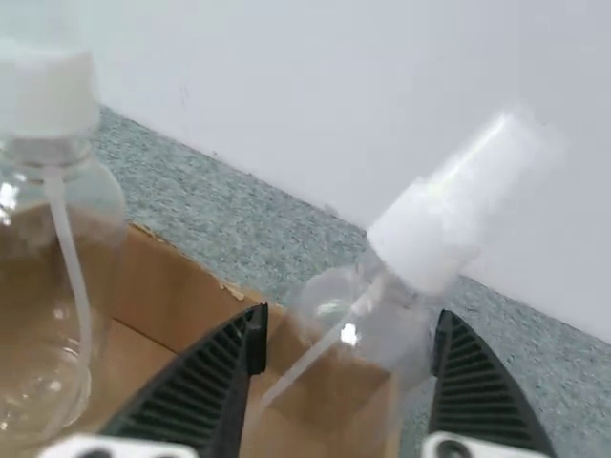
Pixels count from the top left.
Prompt: Of the spot at pixel 568,313 and the spot at pixel 497,353, is the latter farther from the camera?
Options: Yes | No
Response: No

Prompt: Camera distance of the spot at pixel 185,441?
Options: 8.0 centimetres | 4.7 centimetres
Response: 8.0 centimetres

Prompt: At what distance from the camera does the spot at pixel 558,351 appear?
Options: 72.7 centimetres | 45.5 centimetres | 28.5 centimetres
Response: 28.5 centimetres

Prompt: At what distance from the camera does the spot at pixel 264,88 appear?
Options: 14.5 centimetres | 7.4 centimetres | 28.7 centimetres
Response: 28.7 centimetres

